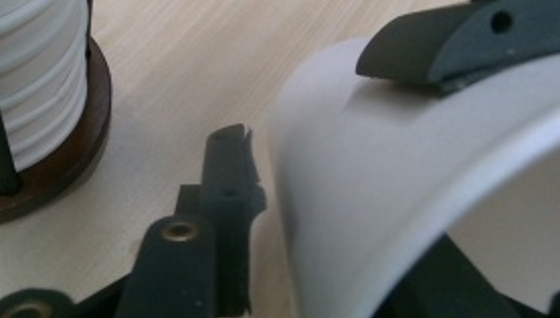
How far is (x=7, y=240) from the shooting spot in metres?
0.141

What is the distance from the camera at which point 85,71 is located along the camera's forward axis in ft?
0.498

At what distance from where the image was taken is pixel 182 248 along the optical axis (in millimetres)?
66

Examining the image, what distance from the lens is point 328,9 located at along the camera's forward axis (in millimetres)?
258

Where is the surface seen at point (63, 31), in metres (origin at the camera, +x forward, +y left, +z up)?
(0.114, 0.060, 0.035)

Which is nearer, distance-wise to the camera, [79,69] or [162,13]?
[79,69]

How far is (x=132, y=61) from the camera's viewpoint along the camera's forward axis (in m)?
0.193

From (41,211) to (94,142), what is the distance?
31mm

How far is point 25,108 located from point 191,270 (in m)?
0.089

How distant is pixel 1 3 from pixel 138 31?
12.1 cm

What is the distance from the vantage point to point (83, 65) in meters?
0.146

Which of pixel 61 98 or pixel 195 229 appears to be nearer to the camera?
pixel 195 229

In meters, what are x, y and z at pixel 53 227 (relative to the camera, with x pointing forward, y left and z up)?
(0.148, 0.080, -0.025)

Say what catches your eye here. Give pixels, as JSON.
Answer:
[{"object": "cup", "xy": [447, 173]}]

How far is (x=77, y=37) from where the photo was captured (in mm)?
127

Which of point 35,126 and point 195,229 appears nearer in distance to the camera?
point 195,229

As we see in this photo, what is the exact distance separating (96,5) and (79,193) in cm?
9.9

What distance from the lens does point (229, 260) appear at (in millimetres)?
77
